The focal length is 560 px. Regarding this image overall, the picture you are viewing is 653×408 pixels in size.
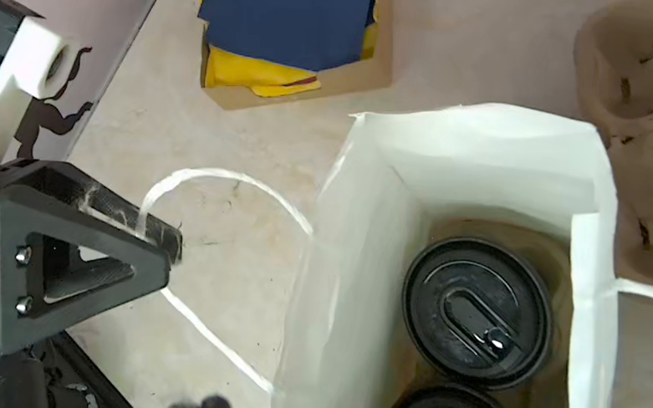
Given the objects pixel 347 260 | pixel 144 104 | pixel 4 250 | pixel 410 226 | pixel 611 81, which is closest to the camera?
pixel 4 250

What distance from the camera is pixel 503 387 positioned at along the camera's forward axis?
390 mm

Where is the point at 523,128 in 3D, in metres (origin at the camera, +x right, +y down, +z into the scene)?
(0.088, -0.035, 0.287)

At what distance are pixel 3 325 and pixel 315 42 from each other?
0.451 meters

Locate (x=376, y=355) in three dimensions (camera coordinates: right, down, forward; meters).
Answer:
(0.028, 0.091, 0.408)

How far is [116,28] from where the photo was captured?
824 millimetres

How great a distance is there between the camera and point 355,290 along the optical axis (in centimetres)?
36.4

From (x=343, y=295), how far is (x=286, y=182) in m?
0.292

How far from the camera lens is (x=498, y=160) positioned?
0.330 m

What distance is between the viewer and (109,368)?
0.641 m

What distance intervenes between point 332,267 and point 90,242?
0.141 meters

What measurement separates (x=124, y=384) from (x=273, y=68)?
14.68 inches

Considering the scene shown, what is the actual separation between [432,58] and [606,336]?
15.39 inches

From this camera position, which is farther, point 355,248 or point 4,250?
point 355,248

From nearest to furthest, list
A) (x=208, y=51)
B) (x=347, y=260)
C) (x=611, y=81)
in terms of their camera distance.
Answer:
(x=347, y=260)
(x=611, y=81)
(x=208, y=51)

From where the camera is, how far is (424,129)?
1.022ft

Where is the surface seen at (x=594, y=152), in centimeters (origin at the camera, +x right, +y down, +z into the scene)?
(11.2, -2.4, 27.7)

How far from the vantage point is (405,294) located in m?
0.420

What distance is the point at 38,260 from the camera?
9.22 inches

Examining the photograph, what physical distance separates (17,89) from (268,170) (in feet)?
1.358

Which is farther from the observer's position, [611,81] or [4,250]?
[611,81]

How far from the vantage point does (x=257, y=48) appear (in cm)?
63.0

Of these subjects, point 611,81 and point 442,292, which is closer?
point 442,292
